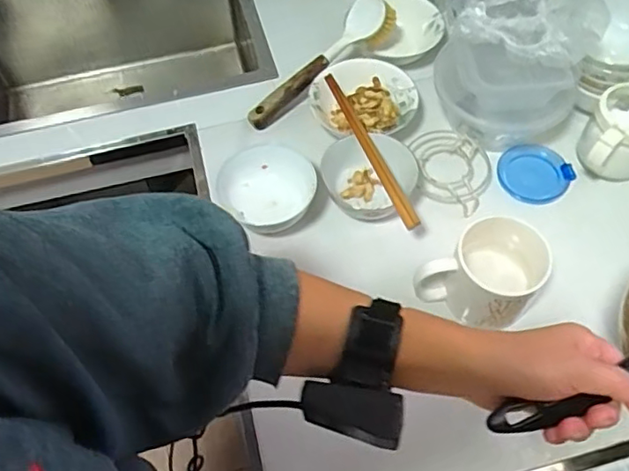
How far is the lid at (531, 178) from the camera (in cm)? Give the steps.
Opposite edges: (496, 173), (576, 173)
Actual span ~ 9.8 cm
Span in the image = 576 - 496 = 80 px
Focal length ~ 580 px
Distance from the camera = focal length * actual span / span in the image = 580 * 9.8 / 80 = 71.0 cm
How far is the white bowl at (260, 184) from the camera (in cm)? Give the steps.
Opposite edges: (215, 189), (317, 189)
Actual span ~ 12.1 cm
Span in the image = 317 - 215 = 102 px
Distance from the camera = focal length * actual span / span in the image = 580 * 12.1 / 102 = 68.8 cm
